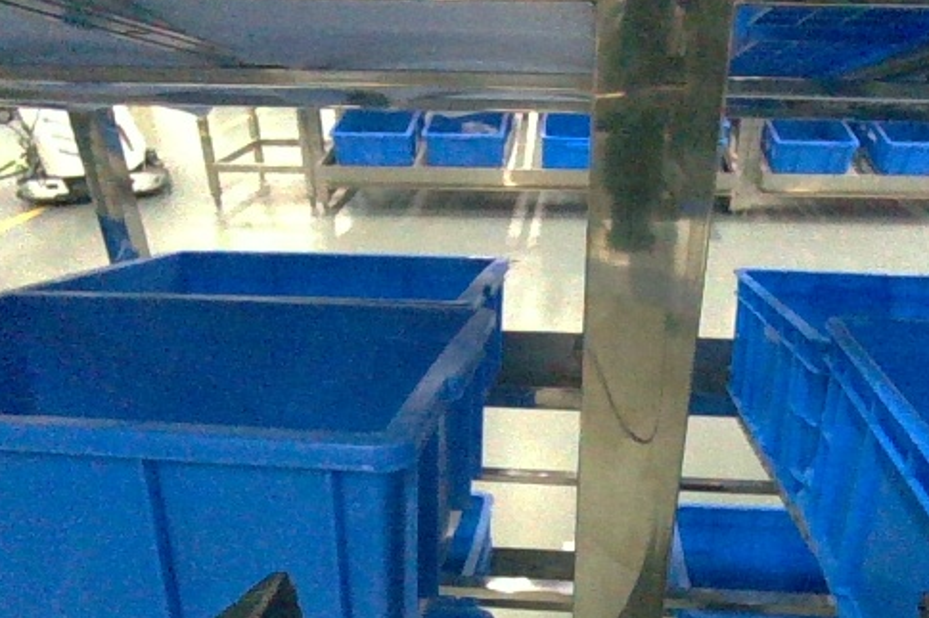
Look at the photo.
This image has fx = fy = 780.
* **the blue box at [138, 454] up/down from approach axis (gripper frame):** Down 14.6 cm.
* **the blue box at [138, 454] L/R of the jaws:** Left.
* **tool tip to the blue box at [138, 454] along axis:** 24.6 cm.
